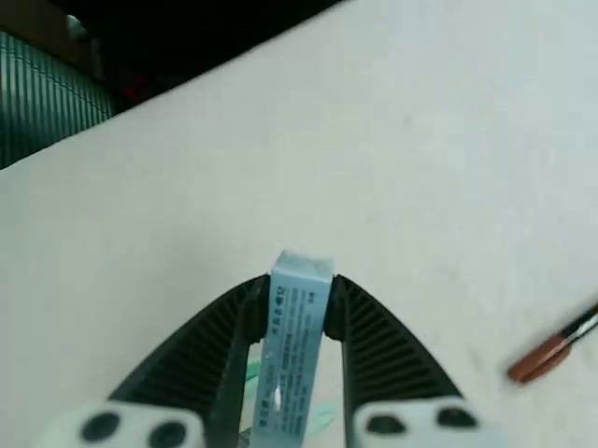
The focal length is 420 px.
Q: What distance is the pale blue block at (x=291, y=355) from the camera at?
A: 13.5 centimeters
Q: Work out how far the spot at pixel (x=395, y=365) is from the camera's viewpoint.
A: 9.4 centimeters
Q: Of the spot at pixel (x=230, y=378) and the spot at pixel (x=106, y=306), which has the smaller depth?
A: the spot at pixel (x=230, y=378)
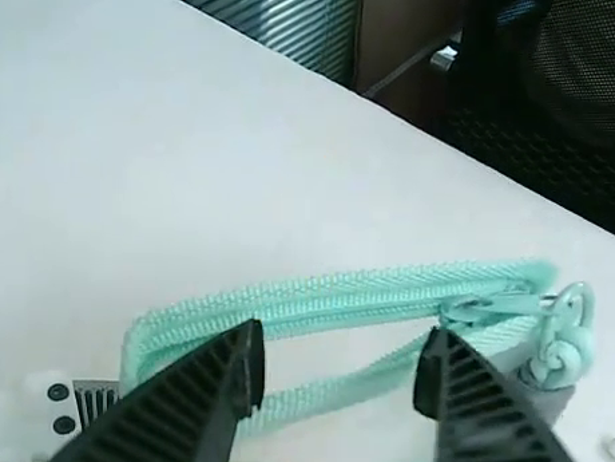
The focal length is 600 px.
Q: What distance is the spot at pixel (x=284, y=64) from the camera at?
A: 58.2 centimeters
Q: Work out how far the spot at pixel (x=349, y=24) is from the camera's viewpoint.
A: 143.9 centimeters
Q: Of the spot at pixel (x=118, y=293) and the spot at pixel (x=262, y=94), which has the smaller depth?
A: the spot at pixel (x=118, y=293)
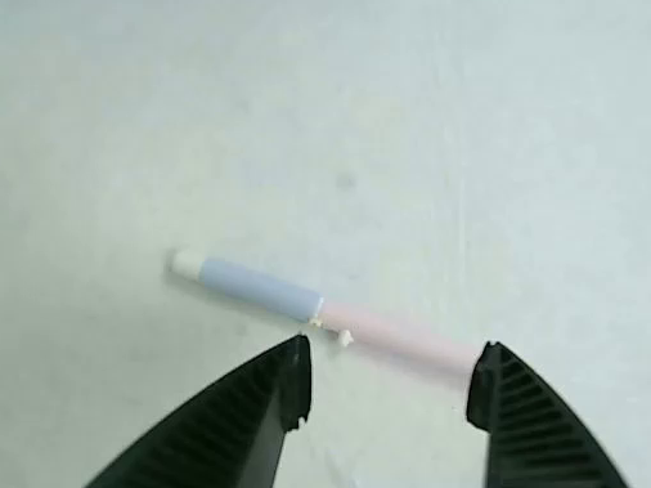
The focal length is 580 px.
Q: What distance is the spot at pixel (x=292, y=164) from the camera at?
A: 26.5 centimeters
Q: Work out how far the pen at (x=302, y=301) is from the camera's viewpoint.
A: 23.9 centimeters
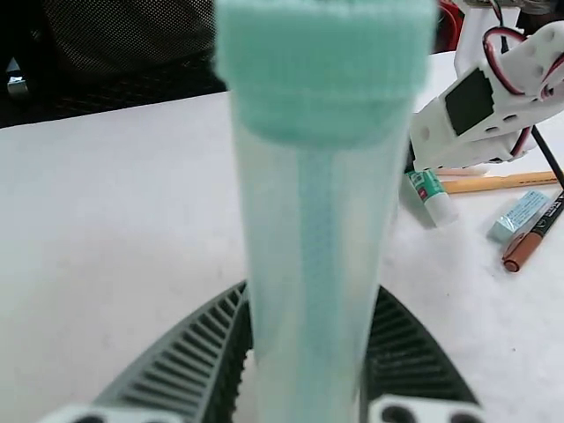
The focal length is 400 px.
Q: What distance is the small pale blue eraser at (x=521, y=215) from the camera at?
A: 28.3 centimeters
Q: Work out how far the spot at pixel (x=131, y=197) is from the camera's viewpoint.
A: 33.8 centimeters
